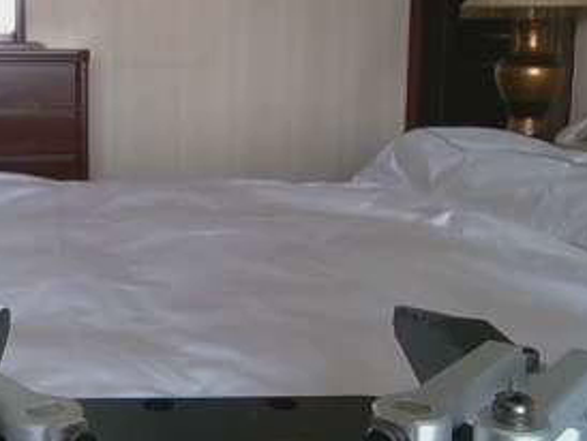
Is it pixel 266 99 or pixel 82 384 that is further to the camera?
pixel 266 99

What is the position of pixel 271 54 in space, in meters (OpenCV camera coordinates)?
(-0.104, -0.758, 3.848)

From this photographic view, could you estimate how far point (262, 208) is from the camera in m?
1.535

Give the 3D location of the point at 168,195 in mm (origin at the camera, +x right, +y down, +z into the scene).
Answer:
(-234, -46, 1568)

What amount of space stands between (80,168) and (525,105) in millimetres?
1605

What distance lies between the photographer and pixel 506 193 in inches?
60.66

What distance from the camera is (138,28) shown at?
3618 millimetres

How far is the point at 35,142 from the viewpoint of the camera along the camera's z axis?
311.3cm

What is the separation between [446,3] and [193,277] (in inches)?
123.36

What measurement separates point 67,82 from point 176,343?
97.48 inches

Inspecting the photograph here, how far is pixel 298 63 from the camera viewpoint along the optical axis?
12.794 ft

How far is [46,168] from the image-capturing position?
3.155 m

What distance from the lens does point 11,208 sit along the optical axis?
1387 mm

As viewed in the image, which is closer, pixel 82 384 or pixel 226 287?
pixel 82 384

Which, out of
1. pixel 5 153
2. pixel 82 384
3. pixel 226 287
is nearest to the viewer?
pixel 82 384

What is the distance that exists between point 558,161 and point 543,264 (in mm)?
377

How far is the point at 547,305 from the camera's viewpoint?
1042mm

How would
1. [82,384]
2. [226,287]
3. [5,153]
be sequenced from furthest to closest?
[5,153]
[226,287]
[82,384]

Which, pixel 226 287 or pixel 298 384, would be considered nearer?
pixel 298 384

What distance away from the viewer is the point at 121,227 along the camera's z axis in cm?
129.1

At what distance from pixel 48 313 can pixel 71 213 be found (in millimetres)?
520

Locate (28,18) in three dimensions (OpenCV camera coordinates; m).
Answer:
(-1.126, -0.862, 3.446)

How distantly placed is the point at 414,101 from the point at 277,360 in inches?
131.64
